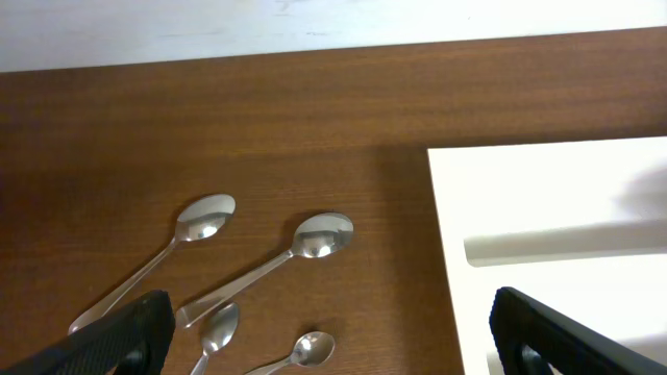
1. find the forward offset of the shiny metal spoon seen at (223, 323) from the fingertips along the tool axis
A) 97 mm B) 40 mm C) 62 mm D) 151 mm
D
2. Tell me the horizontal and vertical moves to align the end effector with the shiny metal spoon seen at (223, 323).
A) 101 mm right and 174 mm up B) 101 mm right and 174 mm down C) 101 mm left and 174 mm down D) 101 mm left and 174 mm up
C
